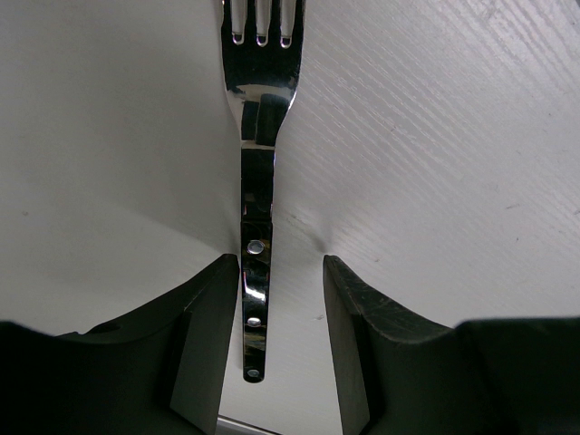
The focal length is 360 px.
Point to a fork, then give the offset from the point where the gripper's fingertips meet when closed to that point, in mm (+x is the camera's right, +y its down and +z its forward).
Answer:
(259, 136), offset (-5, -46, -28)

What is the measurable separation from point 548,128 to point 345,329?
10.7 cm

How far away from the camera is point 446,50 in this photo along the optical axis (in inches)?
4.36

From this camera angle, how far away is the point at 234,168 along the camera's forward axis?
13.2cm

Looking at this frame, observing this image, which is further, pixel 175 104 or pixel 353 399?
pixel 175 104

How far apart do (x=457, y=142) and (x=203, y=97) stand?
0.091 metres

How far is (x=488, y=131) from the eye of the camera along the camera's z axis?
12.7 centimetres

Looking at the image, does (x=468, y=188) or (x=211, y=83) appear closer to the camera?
(x=211, y=83)

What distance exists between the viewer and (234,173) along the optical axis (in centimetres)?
13.3

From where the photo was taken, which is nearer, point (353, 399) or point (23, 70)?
point (353, 399)

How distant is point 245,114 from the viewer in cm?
11.7

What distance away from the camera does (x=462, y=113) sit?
0.123 m

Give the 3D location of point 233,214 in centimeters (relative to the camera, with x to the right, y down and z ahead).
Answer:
(-2.4, -0.3, 14.5)

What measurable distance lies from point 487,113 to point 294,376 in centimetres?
17.3

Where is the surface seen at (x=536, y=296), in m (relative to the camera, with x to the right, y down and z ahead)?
(0.124, 0.038, 0.178)

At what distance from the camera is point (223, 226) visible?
14.8cm

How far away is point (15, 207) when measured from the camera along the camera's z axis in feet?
0.462

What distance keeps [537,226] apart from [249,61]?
0.137m
